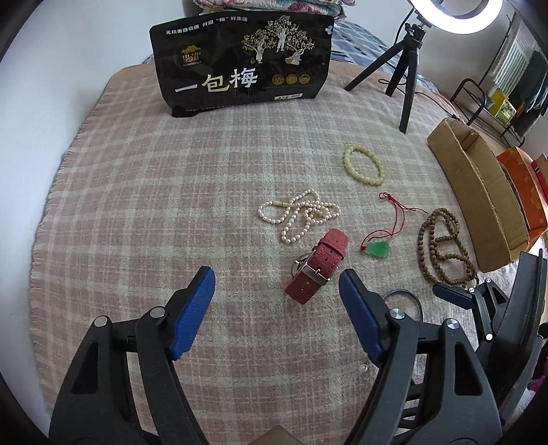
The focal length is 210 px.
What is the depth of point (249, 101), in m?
0.27
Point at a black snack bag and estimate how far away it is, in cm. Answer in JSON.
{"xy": [243, 58], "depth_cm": 21.3}
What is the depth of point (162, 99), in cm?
27.3
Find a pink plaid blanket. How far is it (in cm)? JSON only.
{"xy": [171, 191], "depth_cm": 20.2}
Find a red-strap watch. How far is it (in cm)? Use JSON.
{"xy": [316, 266], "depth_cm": 13.3}
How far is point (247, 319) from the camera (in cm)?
15.9
